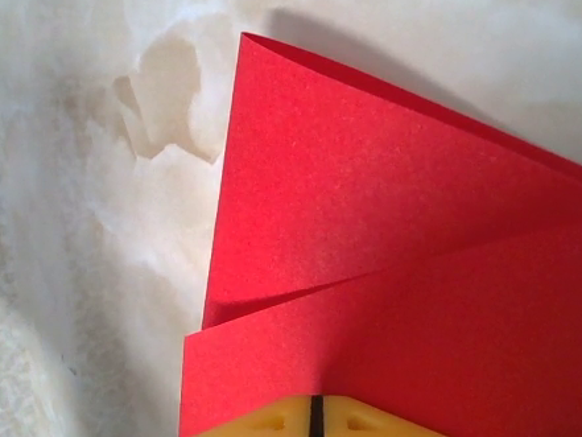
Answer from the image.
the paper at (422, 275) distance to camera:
7.0 centimetres
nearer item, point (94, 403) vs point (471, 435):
point (471, 435)
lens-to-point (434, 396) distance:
7.2 centimetres
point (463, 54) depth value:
6.5 centimetres
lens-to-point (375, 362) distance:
7.9 centimetres
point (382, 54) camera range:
7.4 centimetres
